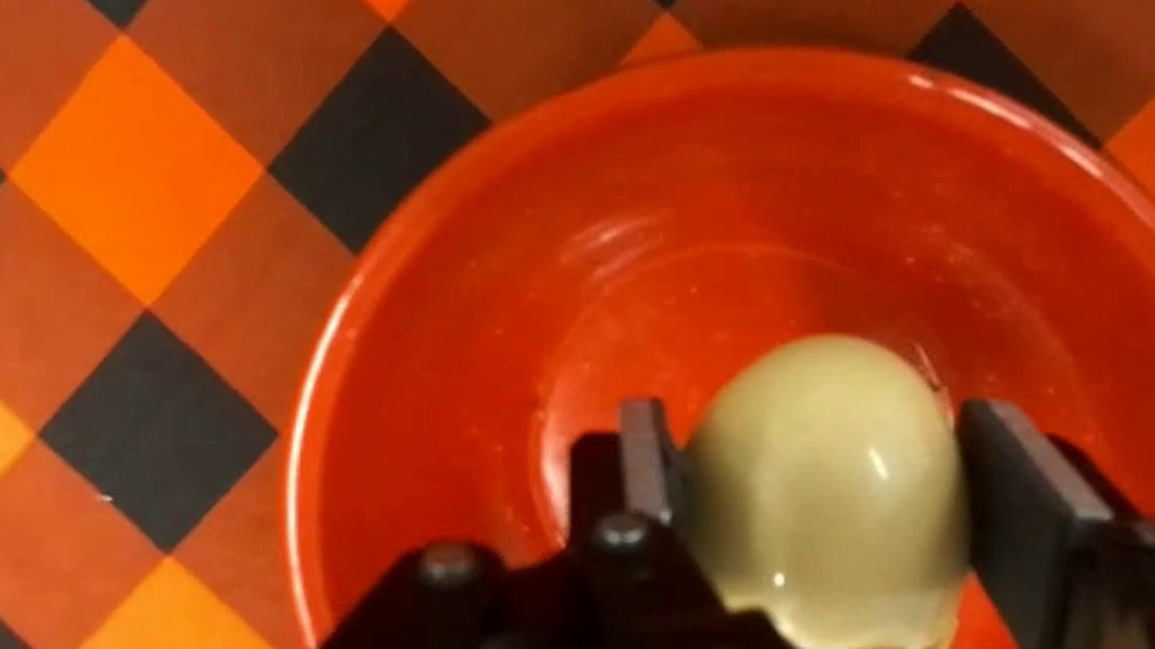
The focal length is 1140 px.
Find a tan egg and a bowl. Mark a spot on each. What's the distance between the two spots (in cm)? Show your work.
Tan egg: pixel (825, 486), depth ~ 15.1 cm
Bowl: pixel (446, 314), depth ~ 21.2 cm
Gap in the image plane ~ 6.4 cm
Depth gap = 21.2 - 15.1 = 6.1 cm
Total distance = sqrt(gap in the image plane**2 + depth gap**2) = sqrt(6.4**2 + 6.1**2) = 8.8 cm
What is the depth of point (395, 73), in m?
0.23
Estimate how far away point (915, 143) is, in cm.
18.6
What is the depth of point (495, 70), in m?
0.23
